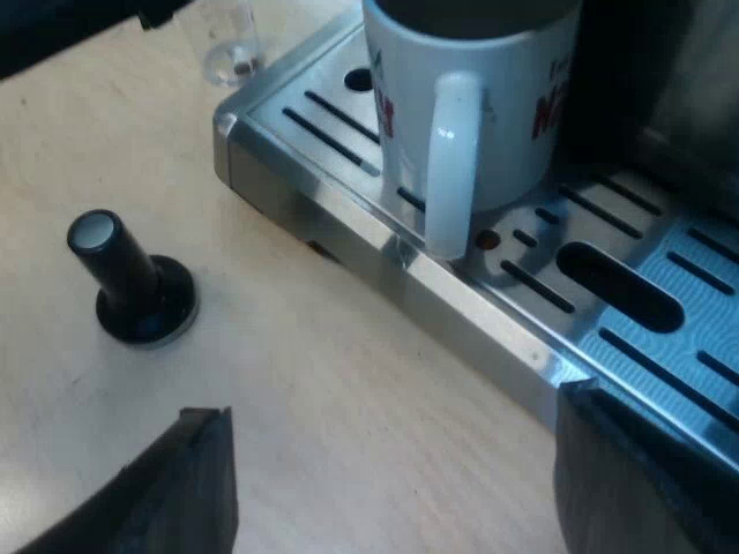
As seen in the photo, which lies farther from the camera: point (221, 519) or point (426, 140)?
point (426, 140)
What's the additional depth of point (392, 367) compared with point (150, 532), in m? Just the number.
0.264
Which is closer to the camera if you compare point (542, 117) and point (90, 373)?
point (542, 117)
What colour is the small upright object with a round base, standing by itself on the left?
It is black.
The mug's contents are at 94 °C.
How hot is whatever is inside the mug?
The mug's contents are at 94 °C.
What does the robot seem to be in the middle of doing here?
It seems to be working around a coffee machine, perhaps as part of making coffee.
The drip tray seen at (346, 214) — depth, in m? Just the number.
0.332
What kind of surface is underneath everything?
A light wood-look tabletop
